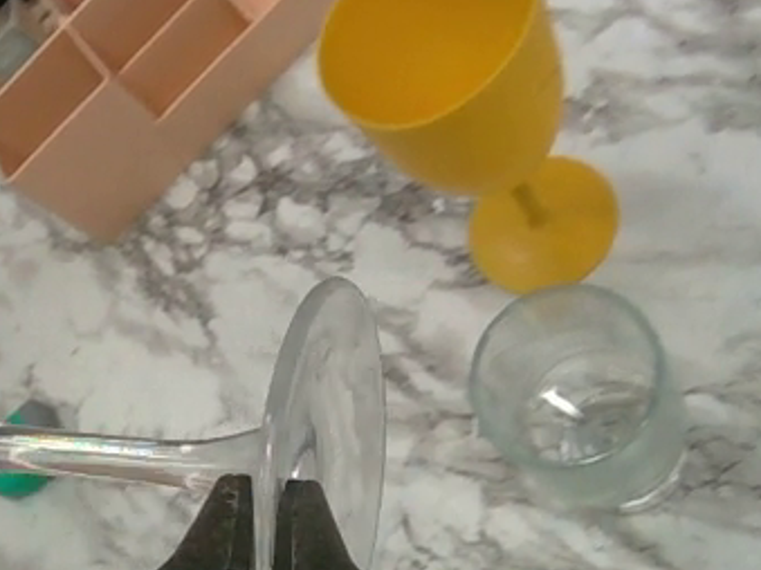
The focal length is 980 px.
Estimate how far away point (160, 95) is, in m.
0.581
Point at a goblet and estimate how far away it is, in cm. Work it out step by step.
Pixel: (443, 77)
Edges: (380, 147), (561, 86)
Size in the image = sqrt((561 - 380)^2 + (147 - 86)^2) = 191 px
True size: about 7.0 cm
Depth = focal length * true size / size in the image = 980 * 7.0 / 191 = 35.9 cm
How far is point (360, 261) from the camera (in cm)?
52.7
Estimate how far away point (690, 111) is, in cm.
46.7
